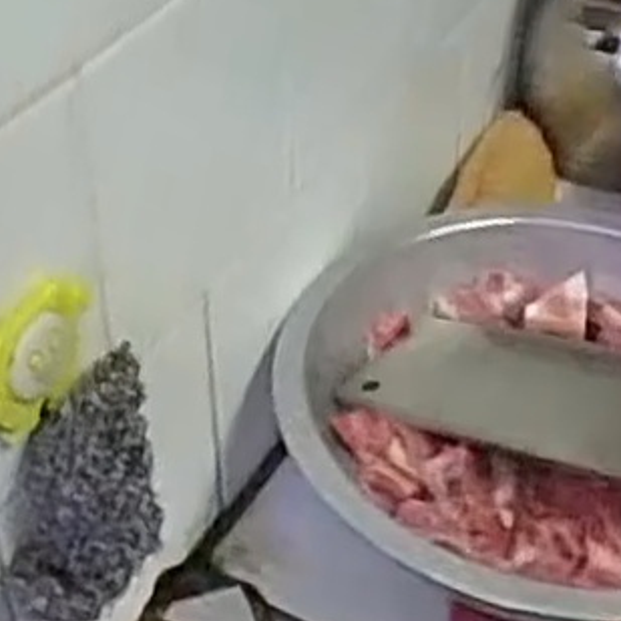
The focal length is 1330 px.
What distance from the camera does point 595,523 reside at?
64.2 centimetres

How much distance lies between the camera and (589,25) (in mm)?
870

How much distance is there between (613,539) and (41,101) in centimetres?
35.2

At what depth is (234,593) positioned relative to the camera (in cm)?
66.2

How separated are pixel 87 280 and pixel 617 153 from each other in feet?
1.829

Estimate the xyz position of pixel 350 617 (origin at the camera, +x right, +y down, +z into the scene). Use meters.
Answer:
(0.019, 0.147, 0.651)

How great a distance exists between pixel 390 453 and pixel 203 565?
110mm

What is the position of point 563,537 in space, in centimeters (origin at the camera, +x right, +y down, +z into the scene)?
(11.9, 10.6, 63.5)

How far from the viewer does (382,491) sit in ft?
2.211

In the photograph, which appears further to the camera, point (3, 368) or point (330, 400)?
point (330, 400)

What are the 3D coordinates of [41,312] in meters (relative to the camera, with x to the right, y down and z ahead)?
(-0.096, 0.001, 0.478)

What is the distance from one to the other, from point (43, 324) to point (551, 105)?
0.539 meters

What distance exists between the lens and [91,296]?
507mm

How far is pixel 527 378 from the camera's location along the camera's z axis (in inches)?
27.84

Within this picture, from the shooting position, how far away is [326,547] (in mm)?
672

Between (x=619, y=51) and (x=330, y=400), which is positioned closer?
(x=330, y=400)

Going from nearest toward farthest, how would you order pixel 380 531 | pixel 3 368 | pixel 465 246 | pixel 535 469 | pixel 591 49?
pixel 3 368 → pixel 380 531 → pixel 535 469 → pixel 465 246 → pixel 591 49

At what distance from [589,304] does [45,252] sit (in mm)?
374

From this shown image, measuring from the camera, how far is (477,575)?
559mm

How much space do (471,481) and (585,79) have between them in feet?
1.181

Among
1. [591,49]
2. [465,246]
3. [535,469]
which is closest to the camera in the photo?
[535,469]

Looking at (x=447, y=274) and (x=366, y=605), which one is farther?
(x=447, y=274)

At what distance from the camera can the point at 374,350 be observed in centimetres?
73.5
